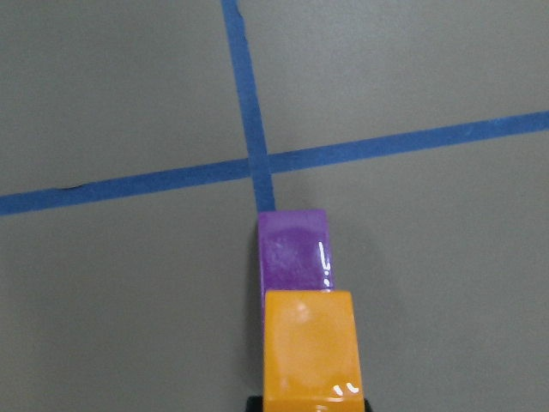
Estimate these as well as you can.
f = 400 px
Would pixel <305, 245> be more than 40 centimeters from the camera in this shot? No
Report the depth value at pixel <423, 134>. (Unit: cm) 20.5 centimeters
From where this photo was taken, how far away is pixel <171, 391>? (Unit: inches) 7.7 inches
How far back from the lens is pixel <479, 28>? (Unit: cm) 20.8 centimeters
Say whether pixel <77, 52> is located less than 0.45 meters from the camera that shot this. Yes
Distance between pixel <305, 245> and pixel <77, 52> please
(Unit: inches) 6.0 inches
